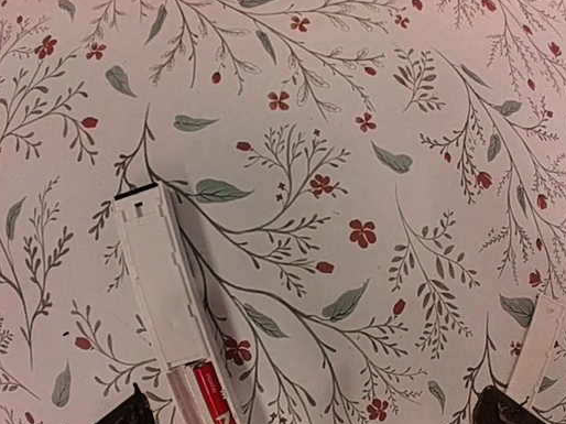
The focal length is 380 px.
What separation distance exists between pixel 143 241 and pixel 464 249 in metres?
0.18

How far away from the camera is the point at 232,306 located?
0.20 metres

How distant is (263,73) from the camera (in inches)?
8.80

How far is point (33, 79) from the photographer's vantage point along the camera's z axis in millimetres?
214

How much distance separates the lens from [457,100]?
0.23 m

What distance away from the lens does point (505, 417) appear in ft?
0.23

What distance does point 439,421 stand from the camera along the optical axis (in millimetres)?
191

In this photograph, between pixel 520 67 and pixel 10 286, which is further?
pixel 520 67

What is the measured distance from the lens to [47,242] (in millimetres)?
196

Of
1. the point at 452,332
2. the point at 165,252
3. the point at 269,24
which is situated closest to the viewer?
the point at 165,252

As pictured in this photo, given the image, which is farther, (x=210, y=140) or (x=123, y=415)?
(x=210, y=140)

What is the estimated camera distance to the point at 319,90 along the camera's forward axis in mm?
224

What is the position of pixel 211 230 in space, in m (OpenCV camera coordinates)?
(-0.039, 0.010, 0.204)

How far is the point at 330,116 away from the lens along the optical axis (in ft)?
0.72

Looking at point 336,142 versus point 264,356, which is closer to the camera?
point 264,356

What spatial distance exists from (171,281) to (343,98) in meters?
0.15

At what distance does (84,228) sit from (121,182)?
35 mm

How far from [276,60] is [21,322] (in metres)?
0.23

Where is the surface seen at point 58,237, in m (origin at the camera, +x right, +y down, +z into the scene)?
(-0.134, 0.014, 0.197)

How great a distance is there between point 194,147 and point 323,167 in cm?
7.6

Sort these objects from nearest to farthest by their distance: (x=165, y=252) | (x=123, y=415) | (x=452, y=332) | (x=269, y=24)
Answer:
1. (x=123, y=415)
2. (x=165, y=252)
3. (x=452, y=332)
4. (x=269, y=24)

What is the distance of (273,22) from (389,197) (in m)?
0.14

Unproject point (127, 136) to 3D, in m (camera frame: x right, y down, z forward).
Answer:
(-0.094, -0.046, 0.211)
